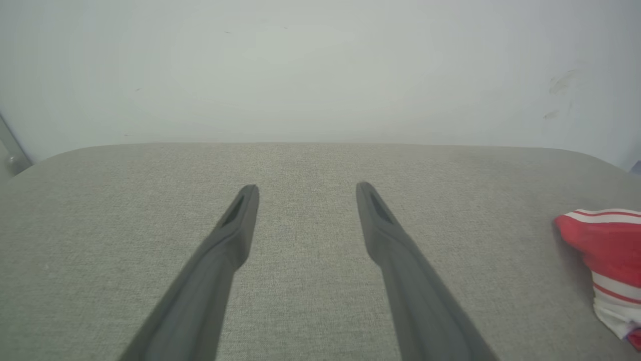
pixel (224,259) distance to camera = 7.3 centimeters
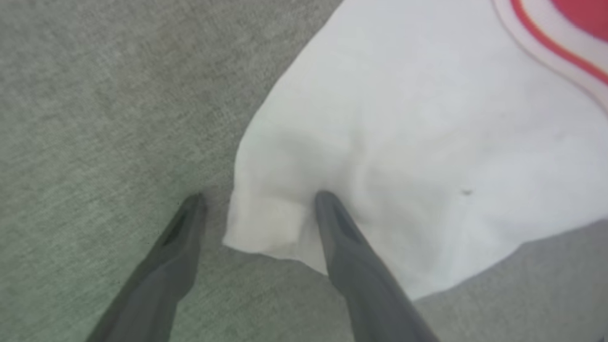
pixel (258,120) distance to camera = 9.0 centimeters
